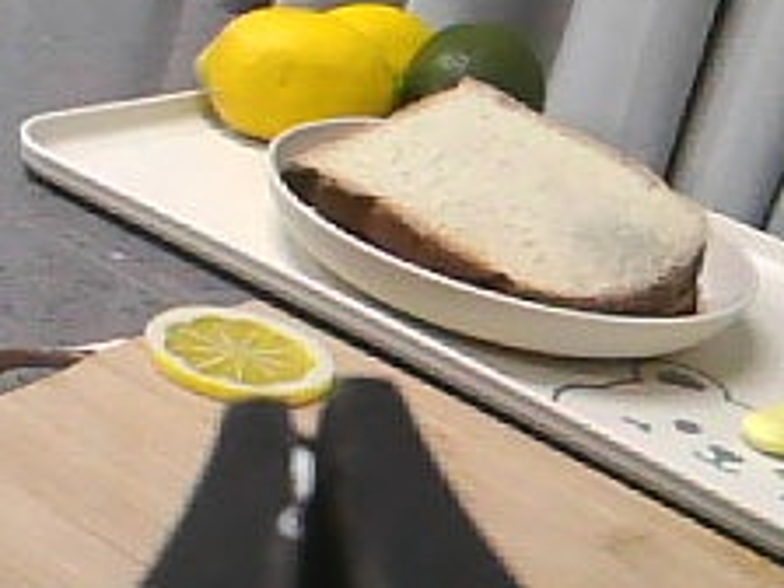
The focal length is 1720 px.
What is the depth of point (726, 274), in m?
0.68
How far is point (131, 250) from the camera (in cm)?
63.5
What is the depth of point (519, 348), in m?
0.61
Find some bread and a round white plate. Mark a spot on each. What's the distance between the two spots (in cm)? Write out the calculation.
Bread: pixel (491, 194), depth ≈ 63.8 cm
Round white plate: pixel (474, 313), depth ≈ 58.9 cm
Difference across the image ≈ 3.8 cm
Depth difference = 63.8 - 58.9 = 4.9 cm
Distance = √(difference across the image² + depth difference²) = √(3.8² + 4.9²) = 6.2 cm
